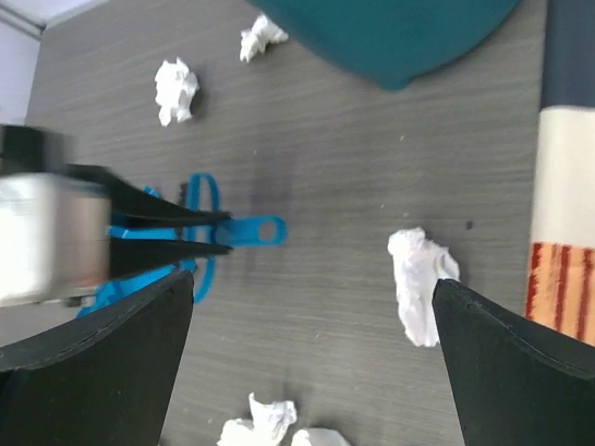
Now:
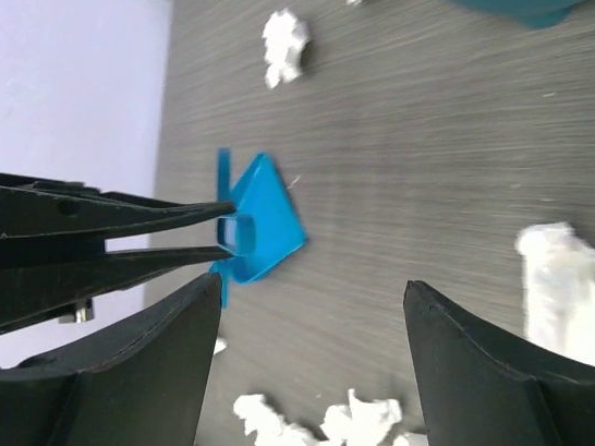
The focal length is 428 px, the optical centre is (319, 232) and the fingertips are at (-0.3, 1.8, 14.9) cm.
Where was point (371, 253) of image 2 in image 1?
[261, 272]
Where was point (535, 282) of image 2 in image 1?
[402, 273]
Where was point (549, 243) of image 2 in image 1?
[410, 243]
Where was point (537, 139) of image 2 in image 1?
[395, 170]
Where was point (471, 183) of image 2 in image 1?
[347, 206]
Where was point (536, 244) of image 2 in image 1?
[401, 245]
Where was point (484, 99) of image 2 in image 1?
[354, 141]
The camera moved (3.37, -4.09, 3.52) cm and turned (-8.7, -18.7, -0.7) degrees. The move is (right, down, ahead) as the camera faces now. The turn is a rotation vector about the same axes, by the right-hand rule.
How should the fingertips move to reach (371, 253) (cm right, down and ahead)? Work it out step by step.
Same point in image 1: (261, 272)
Lens distortion: small
Without the rotation = (261, 272) rotated by (8.7, 18.7, 0.7) degrees = (402, 207)
Parallax in y = 207 - 253 = -46 px
Pixels from centre = 207 - 232 = -25 px
Depth = (focal length * move down - pixels from centre * move ahead) / parallax = (428 * (-4.09) - (-25) * 3.52) / (-46) = (-1750.52 - (-88)) / (-46) = -1662.52 / (-46) = 36.1 cm
Right of the camera = (x - centre x) * depth / focal length = (371 - 319) * 36.1 / 428 = 4.4 cm
Down from the camera = (y - centre y) * depth / focal length = (253 - 232) * 36.1 / 428 = 1.8 cm
From the fingertips = (right, down, depth) - fingertips = (4.4, 1.8, 36.1) - (-0.3, 1.8, 14.9) = (4.7, 0.0, 21.2) cm
Between the fingers? no
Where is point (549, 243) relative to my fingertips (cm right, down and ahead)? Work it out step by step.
Same point in image 1: (410, 243)
Lens distortion: small
Without the rotation = (410, 243) rotated by (8.7, 18.7, 0.7) degrees = (575, 176)
Parallax in y = 176 - 243 = -67 px
Pixels from centre = 176 - 232 = -56 px
Depth = (focal length * move down - pixels from centre * move ahead) / parallax = (428 * (-4.09) - (-56) * 3.52) / (-67) = (-1750.52 - (-197.12)) / (-67) = -1553.4 / (-67) = 23.2 cm
Right of the camera = (x - centre x) * depth / focal length = (549 - 319) * 23.2 / 428 = 12.5 cm
Down from the camera = (y - centre y) * depth / focal length = (243 - 232) * 23.2 / 428 = 0.6 cm
From the fingertips = (right, down, depth) - fingertips = (12.5, 0.6, 23.2) - (-0.3, 1.8, 14.9) = (12.8, -1.2, 8.3) cm
Between the fingers? no
